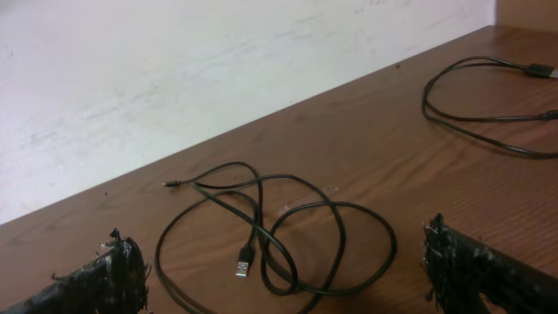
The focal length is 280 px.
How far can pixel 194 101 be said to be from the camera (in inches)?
22.97

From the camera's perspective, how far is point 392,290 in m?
0.236

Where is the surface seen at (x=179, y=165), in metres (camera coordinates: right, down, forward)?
(-0.197, 0.019, 0.573)

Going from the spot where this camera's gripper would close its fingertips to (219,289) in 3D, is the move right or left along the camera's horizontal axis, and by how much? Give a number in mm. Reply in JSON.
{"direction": "left", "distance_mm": 60}

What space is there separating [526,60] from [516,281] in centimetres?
54.4

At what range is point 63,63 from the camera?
51.2cm

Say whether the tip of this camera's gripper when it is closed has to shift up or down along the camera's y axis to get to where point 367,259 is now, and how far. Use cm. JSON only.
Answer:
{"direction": "down", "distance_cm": 6.4}

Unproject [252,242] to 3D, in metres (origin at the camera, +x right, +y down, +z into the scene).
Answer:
(-0.029, 0.102, 0.335)

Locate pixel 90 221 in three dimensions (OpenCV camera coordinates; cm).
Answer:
(-33.9, 11.9, 51.0)

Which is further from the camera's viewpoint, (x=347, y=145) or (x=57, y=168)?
(x=57, y=168)

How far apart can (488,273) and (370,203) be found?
0.260 m

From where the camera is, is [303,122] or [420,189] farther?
[303,122]

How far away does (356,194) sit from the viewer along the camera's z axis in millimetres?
339

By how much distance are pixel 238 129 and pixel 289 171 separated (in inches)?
8.92

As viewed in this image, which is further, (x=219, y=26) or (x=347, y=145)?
(x=219, y=26)

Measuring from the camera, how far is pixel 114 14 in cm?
48.7

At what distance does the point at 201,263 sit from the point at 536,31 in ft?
2.245

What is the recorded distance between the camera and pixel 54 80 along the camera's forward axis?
52.3 cm

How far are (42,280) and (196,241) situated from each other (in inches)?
10.01

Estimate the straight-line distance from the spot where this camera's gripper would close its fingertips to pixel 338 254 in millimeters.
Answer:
207

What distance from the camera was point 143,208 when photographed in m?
0.484

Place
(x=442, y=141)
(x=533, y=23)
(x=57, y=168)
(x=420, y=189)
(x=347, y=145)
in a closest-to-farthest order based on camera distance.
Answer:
(x=420, y=189), (x=442, y=141), (x=347, y=145), (x=533, y=23), (x=57, y=168)

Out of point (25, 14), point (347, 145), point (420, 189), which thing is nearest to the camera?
point (420, 189)

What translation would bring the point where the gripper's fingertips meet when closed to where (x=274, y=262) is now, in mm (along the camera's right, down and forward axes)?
(-2, 78, 205)

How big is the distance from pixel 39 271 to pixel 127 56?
15.19 inches

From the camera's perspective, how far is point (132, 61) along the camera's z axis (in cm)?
52.8

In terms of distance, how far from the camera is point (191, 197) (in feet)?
1.509
